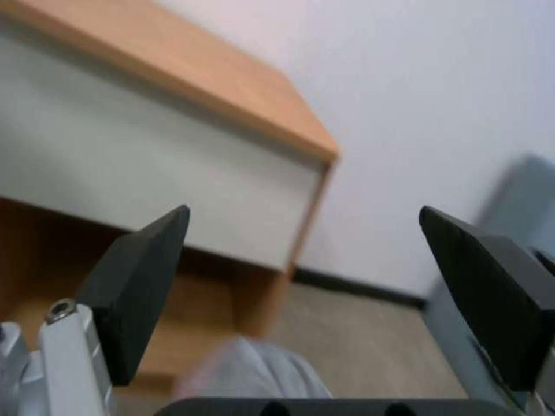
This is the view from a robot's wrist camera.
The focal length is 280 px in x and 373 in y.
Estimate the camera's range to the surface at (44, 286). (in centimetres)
Its depth is about 47.1 centimetres.

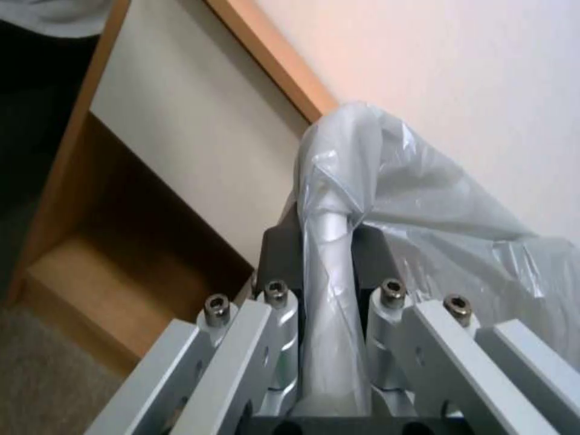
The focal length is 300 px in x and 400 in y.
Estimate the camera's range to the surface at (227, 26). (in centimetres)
Its depth is about 26.9 centimetres.

